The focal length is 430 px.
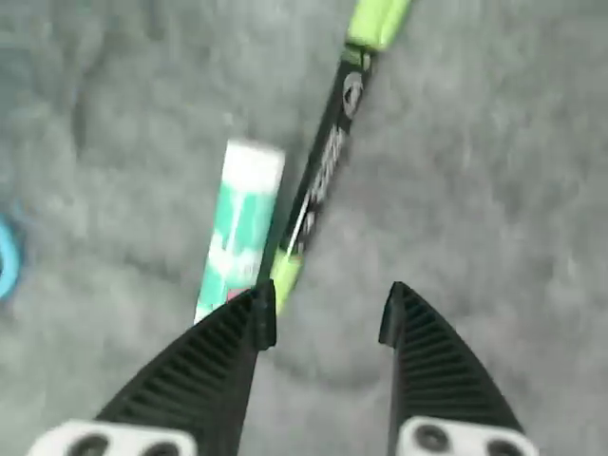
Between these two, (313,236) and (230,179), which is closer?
(230,179)

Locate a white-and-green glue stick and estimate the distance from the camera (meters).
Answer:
(238, 226), 0.148 meters

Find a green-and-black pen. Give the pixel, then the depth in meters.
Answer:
[329, 157], 0.155 meters

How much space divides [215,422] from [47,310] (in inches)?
5.02

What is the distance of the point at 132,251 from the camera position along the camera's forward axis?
0.546ft

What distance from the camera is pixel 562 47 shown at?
0.492ft

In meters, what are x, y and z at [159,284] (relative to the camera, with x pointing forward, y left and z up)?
(0.170, 0.061, -0.022)

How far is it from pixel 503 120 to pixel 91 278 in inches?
6.60

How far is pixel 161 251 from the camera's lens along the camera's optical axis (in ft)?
0.547

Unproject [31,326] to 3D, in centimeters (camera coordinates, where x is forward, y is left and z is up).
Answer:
(17.4, 11.4, -4.0)

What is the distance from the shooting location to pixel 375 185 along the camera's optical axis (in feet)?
0.531

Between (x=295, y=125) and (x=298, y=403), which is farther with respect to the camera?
(x=298, y=403)

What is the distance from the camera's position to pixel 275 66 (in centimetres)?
14.9

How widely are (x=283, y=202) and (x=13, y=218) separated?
10.1cm

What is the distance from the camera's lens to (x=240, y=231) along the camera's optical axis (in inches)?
5.85

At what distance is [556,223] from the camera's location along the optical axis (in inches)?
6.60

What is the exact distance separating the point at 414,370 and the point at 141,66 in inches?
5.13

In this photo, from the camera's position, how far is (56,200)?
16.0 cm
